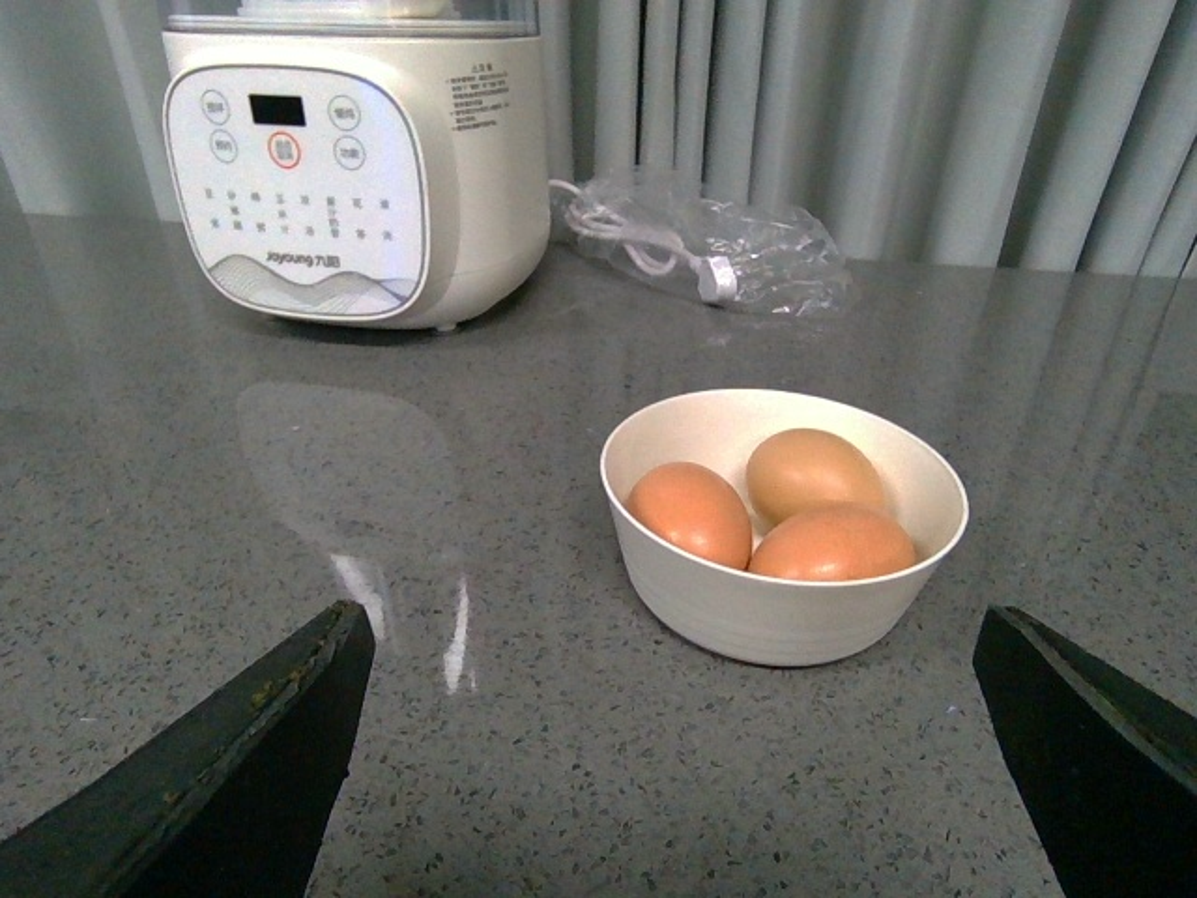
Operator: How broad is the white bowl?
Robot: 10.6 cm
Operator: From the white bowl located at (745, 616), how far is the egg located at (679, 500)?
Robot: 4.6 cm
